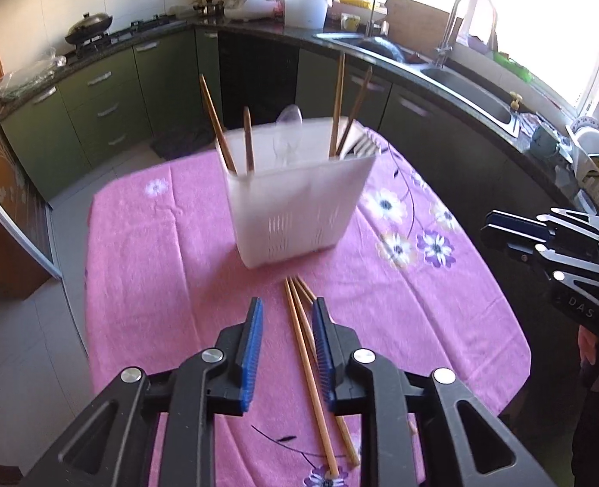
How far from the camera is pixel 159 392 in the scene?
0.203 feet

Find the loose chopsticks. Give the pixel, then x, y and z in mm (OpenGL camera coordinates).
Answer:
[309,373], at (11, -137, -257)

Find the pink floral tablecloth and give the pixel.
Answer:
(151, 260)

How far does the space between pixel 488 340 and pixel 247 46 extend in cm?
135.1

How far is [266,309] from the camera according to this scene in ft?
0.975

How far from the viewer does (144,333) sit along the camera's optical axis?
25.9 cm

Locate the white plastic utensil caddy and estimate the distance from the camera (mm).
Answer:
(297, 208), 251 mm

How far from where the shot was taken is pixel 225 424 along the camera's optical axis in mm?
218

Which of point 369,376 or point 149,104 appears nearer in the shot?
point 369,376

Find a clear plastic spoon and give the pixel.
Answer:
(289, 132)

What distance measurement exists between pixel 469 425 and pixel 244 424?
0.796 ft

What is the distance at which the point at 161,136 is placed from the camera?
60.69 inches

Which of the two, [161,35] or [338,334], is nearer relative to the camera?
[338,334]

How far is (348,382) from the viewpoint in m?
0.071

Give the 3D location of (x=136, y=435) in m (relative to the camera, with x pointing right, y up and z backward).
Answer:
(-0.042, -0.051, -0.046)

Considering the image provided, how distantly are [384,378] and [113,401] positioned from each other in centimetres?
7.9

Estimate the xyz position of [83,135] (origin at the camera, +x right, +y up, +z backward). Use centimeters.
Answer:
(-125.1, 63.6, -106.7)

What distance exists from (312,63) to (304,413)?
1.018 metres

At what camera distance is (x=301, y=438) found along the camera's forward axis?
0.719 feet

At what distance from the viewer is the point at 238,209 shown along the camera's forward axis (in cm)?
22.5

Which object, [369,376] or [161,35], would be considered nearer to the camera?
[369,376]
